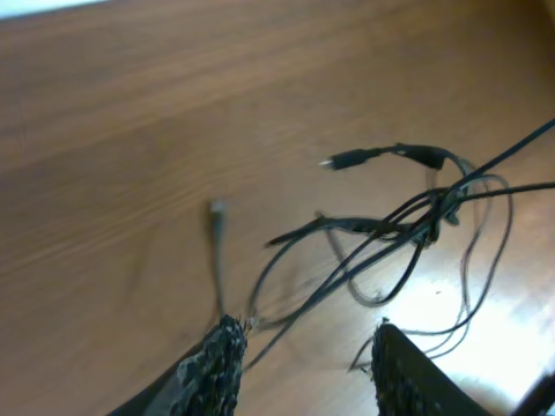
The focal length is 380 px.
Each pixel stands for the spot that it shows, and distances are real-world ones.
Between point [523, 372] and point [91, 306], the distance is 59.4 centimetres.
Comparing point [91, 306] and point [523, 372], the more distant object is point [523, 372].
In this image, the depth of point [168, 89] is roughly 44.6 centimetres.
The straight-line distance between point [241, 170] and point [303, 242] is 11.5 centimetres.
